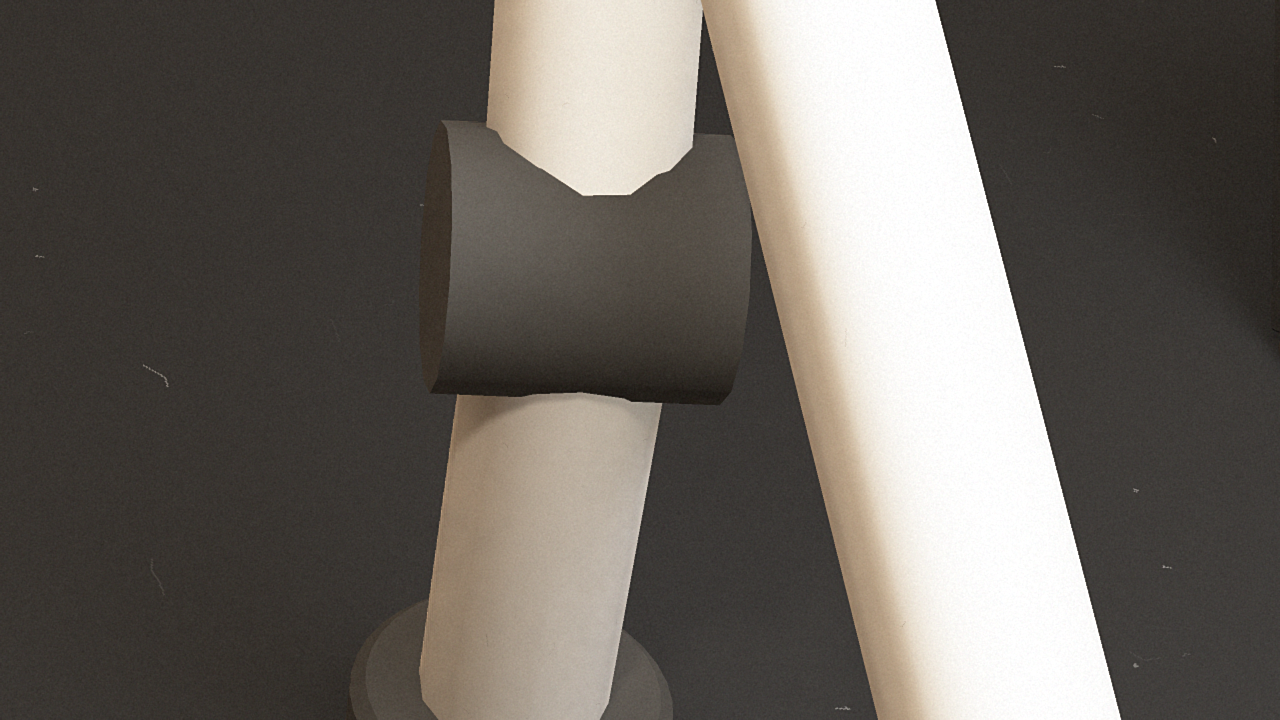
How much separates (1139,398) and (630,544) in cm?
30.4

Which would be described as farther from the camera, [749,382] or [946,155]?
[749,382]

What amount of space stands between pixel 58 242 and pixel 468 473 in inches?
11.96

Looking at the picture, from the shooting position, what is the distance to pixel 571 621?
1025mm

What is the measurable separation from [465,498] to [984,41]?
19.27 inches

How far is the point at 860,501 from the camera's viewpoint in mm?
868

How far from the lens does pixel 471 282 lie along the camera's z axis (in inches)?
37.14

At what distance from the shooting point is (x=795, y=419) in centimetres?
124.2

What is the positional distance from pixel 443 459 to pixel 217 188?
15.5 cm

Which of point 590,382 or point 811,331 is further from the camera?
point 590,382

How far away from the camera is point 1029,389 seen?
2.884 ft

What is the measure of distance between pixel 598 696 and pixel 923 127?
241 millimetres

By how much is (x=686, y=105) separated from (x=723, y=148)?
0.02 meters

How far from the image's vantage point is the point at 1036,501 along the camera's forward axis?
0.87 m

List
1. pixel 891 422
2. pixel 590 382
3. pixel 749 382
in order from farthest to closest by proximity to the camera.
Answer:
pixel 749 382, pixel 590 382, pixel 891 422

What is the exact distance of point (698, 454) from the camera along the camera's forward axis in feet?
4.01

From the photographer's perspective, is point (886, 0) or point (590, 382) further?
point (590, 382)

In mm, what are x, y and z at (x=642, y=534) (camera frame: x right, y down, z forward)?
(1, 54, 1186)

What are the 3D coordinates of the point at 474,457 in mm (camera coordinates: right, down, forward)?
(-43, 25, 1001)

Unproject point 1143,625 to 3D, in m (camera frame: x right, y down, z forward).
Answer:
(0.156, 0.082, 1.185)

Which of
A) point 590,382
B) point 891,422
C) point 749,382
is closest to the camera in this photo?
point 891,422

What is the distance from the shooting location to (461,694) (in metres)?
1.04

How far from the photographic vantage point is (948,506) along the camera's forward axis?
859 millimetres
